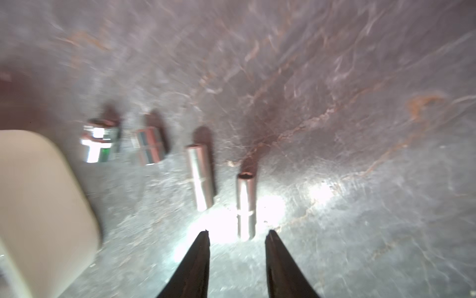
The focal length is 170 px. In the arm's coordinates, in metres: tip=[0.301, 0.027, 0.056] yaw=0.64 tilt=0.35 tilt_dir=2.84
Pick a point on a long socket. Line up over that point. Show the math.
Long socket: pixel (246, 204)
Spot straight below the gripper: (244, 210)
Error right in the image ≈ 0.001 m
Error up in the image ≈ 0.004 m
Image right, in the arm's axes = (cos(yaw), sin(yaw)) = (cos(0.64), sin(0.64)) = (0.802, 0.597)
Image up, in the arm's axes = (-sin(yaw), cos(yaw)) = (-0.597, 0.802)
Move = error right × image right + error up × image up = 0.001 × (0.802, 0.597) + 0.004 × (-0.597, 0.802) = (-0.002, 0.004) m
Goal = tip + move = (0.301, 0.027) + (-0.002, 0.004) = (0.299, 0.031) m
Length of the move = √((-0.002)² + 0.004²) = 0.004 m
Already lined up (within 0.02 m)? 0.004 < 0.02, so yes
